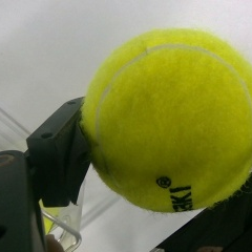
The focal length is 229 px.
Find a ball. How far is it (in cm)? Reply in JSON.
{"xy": [173, 119], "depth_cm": 7.6}
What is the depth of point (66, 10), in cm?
19.0
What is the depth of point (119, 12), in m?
0.202
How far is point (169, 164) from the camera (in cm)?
8.2
